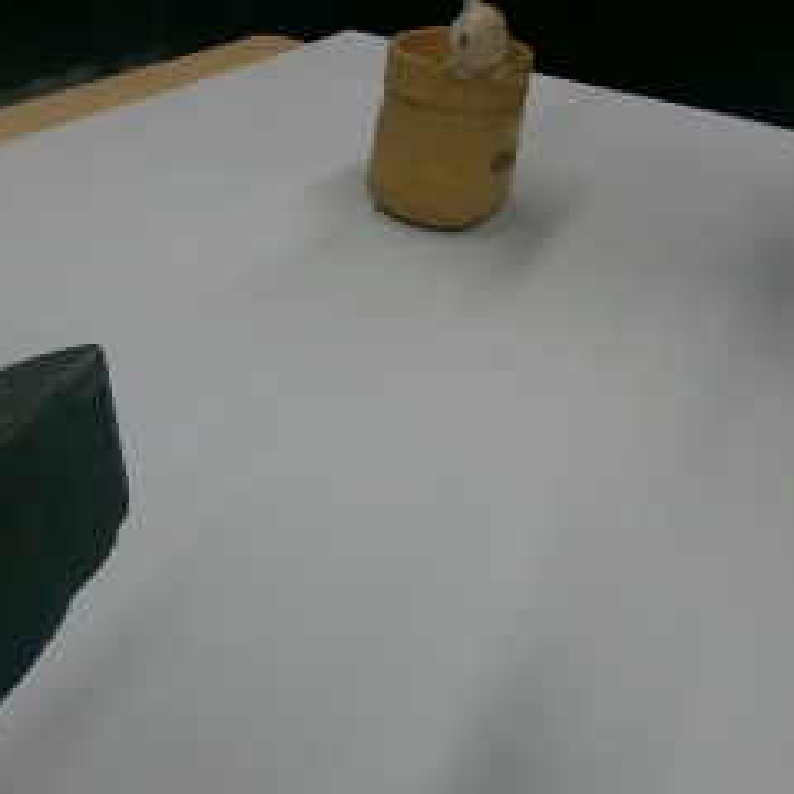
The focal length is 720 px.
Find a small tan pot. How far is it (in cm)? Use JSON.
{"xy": [451, 117], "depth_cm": 33.3}
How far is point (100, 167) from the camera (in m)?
0.394
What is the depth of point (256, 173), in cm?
40.6
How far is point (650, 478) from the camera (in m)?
0.243
